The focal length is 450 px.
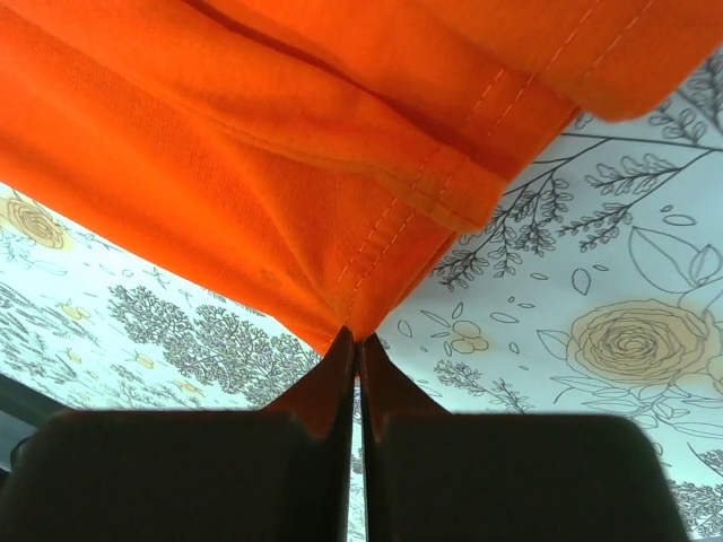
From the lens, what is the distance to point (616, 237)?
11.3 centimetres

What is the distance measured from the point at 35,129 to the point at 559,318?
0.18 m

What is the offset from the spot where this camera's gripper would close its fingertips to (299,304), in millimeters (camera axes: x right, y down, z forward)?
(-21, -9, 13)

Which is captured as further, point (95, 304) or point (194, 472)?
point (95, 304)

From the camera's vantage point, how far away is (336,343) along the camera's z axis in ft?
0.41

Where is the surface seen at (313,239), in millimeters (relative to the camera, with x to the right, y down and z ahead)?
(-15, -11, 136)

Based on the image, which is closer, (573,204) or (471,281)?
(573,204)

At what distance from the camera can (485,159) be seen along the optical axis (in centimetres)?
10.7

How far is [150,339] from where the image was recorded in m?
0.23

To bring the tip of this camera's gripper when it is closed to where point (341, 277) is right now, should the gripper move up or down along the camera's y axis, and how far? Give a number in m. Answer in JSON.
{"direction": "up", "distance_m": 0.019}

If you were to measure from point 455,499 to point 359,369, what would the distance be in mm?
82

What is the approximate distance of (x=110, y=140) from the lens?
14.2 cm

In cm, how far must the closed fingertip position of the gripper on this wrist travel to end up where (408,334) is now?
2.5

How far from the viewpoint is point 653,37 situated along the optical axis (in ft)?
0.27

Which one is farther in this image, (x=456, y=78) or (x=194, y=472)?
(x=456, y=78)

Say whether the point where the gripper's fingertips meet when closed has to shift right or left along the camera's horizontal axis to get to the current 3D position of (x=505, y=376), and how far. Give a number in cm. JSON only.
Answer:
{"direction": "right", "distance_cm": 5.5}

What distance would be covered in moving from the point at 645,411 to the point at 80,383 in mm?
347

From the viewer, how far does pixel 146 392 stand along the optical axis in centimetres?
29.1

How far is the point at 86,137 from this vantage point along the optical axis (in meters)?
0.14

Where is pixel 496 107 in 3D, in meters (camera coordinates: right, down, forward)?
(0.030, -0.038, 0.100)

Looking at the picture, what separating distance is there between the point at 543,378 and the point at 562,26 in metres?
0.12

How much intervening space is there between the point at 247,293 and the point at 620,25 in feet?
0.45

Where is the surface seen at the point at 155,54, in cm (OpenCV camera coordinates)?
(-5.3, -5.7, 11.3)

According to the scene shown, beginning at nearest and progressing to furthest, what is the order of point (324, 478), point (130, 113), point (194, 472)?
point (194, 472) < point (324, 478) < point (130, 113)

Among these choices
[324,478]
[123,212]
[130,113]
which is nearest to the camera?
[324,478]

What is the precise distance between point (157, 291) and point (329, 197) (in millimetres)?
114

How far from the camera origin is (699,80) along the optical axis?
0.09 metres
